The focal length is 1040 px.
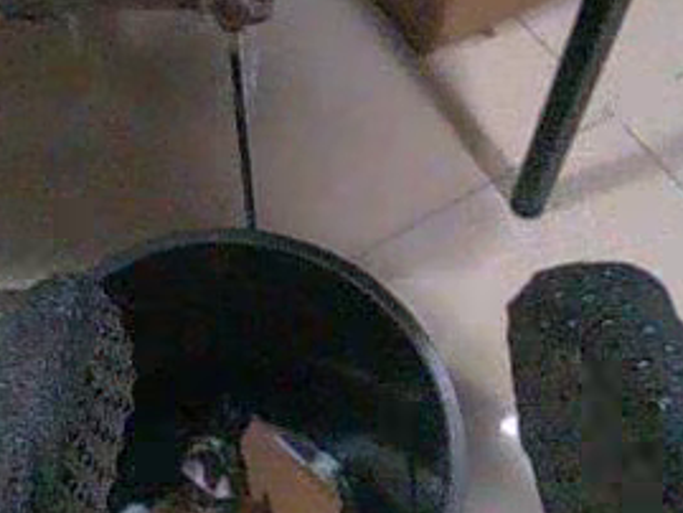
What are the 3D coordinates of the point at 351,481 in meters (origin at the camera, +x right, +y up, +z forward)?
(0.006, -0.152, 0.714)

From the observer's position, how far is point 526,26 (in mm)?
969

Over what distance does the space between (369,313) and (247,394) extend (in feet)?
0.596

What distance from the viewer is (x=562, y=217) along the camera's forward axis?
2.900ft

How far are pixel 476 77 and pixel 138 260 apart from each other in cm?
47.4

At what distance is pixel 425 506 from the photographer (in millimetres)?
579

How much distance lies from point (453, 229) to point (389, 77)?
15.9 centimetres

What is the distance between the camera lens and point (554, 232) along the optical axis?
877 millimetres

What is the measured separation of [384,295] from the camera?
0.562 metres

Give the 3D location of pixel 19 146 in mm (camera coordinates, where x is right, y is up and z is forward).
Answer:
(-280, 97, 879)

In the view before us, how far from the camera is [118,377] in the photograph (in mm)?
105

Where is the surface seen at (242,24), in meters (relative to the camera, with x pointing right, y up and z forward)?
(-0.048, 0.114, 0.503)

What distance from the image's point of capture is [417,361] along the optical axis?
0.560 meters

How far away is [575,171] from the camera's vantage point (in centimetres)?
90.4

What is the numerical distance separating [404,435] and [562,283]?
510mm

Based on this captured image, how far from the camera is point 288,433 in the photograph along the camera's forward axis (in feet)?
2.402

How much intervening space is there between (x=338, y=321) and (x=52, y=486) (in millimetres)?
535
